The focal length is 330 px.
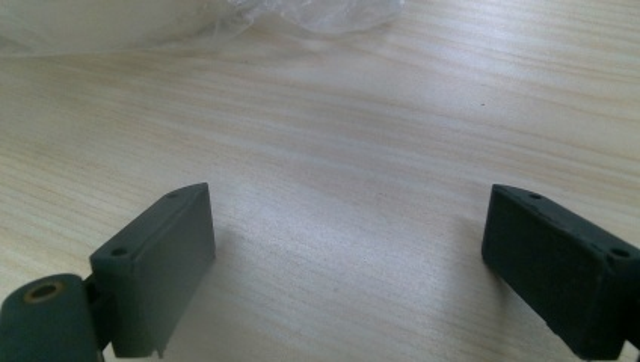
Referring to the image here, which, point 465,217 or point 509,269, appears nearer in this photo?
point 509,269

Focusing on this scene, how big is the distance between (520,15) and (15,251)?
268mm

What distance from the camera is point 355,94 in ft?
0.521

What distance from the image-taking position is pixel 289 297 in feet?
0.389

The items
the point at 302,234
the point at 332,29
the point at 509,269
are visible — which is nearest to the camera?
the point at 509,269

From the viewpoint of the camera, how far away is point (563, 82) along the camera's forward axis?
0.519 ft

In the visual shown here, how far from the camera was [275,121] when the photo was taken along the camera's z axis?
0.153 metres

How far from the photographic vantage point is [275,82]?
0.164 meters

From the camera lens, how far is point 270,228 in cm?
13.1

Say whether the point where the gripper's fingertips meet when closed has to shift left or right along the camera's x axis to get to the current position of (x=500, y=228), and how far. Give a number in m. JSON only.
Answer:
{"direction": "right", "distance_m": 0.041}

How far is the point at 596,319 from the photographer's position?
0.066 meters

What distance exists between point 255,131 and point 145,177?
0.052m

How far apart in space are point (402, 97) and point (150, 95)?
125 mm

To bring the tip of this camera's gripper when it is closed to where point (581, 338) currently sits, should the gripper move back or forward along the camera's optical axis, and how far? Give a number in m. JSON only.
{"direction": "back", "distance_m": 0.045}

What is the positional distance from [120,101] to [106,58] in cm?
3.5

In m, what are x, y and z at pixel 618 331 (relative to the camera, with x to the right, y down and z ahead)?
(0.060, 0.030, 0.066)

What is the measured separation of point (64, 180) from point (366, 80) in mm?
146

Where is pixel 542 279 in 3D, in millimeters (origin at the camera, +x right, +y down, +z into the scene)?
(53, 24, 78)

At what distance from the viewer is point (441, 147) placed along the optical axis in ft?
0.473

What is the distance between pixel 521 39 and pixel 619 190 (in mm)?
90

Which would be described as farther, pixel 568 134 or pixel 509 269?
pixel 568 134

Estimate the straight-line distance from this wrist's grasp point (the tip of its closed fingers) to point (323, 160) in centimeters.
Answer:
3.5

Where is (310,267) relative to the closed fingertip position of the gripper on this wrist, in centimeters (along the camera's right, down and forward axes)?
(-1.2, 2.6, 1.1)

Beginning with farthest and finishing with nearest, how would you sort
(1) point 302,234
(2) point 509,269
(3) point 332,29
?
(3) point 332,29 → (1) point 302,234 → (2) point 509,269

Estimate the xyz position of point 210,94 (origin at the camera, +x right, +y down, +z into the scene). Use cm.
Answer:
(-5.4, -4.3, 16.3)

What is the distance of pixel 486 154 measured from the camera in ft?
0.464
